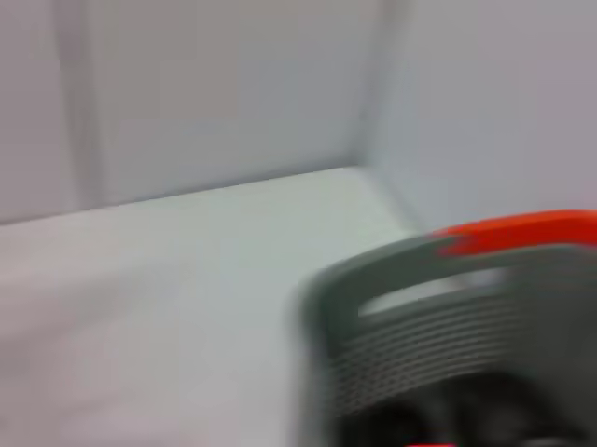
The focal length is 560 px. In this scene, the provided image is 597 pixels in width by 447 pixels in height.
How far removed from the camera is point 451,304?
0.41 metres

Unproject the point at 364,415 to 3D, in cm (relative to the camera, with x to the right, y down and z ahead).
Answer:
(4.8, 15.4, 46.1)

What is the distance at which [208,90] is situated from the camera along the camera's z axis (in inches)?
24.41

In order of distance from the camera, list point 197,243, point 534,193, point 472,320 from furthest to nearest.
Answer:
point 197,243 → point 534,193 → point 472,320

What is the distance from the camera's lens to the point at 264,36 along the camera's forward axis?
600mm

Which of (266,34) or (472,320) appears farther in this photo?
(266,34)

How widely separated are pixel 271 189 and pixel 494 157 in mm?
271

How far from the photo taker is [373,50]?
2.159 feet

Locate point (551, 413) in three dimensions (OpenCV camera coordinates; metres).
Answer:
(0.195, 0.148, 0.451)

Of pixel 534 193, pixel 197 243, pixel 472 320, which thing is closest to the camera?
pixel 472 320

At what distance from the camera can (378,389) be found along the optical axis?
0.45m

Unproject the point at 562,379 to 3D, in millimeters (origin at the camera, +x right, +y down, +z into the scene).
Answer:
(215, 128, 476)

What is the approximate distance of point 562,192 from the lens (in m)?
0.51

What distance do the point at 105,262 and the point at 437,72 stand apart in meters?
0.42

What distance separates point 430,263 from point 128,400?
28.4cm

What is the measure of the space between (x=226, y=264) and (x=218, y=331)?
9.1 cm

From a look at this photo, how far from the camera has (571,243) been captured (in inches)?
15.97

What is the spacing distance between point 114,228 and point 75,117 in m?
0.13

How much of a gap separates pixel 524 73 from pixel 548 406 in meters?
0.29

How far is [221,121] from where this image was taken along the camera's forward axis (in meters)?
0.65

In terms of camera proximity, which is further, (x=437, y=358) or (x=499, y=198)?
(x=499, y=198)

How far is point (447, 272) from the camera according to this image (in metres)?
0.37

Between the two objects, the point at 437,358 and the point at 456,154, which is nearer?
the point at 437,358
